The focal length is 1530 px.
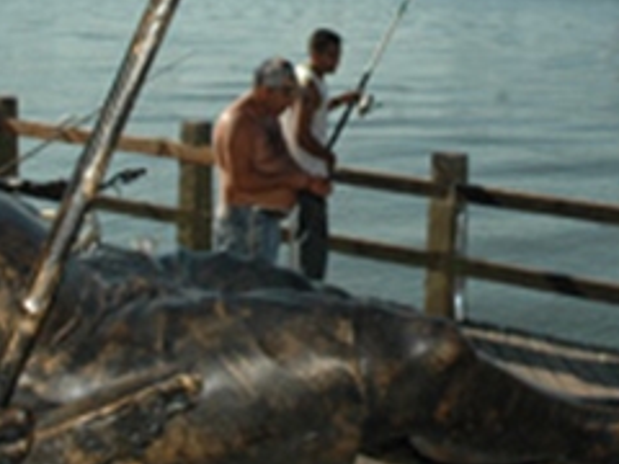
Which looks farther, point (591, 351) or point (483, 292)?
point (483, 292)

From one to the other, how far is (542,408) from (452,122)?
34.6 metres

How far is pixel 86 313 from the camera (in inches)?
106

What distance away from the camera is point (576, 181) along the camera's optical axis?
92.2 ft

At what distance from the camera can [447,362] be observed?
8.72 feet

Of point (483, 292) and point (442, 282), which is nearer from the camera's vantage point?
point (442, 282)

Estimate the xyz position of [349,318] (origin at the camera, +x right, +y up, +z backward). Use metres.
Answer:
(0.07, -0.15, -2.70)

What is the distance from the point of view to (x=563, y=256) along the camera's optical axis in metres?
21.2

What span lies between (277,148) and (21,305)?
642cm

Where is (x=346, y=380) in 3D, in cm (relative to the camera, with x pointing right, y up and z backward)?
(6, -25, -263)

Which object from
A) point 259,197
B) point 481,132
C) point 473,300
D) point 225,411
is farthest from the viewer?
point 481,132

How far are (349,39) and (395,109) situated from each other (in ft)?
101

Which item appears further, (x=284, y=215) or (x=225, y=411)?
(x=284, y=215)

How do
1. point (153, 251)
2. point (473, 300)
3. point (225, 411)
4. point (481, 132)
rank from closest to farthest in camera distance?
point (225, 411), point (153, 251), point (473, 300), point (481, 132)

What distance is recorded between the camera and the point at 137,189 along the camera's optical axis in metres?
23.0

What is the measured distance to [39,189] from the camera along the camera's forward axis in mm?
5941

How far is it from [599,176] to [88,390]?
2687cm

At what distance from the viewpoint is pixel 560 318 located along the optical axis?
17668 millimetres

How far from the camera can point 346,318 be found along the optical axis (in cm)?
270

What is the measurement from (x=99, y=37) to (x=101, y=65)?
14939 mm

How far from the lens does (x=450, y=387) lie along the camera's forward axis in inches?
105

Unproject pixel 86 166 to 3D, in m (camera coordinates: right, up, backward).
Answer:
(-0.34, 0.10, -2.32)

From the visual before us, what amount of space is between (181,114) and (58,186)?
89.3ft
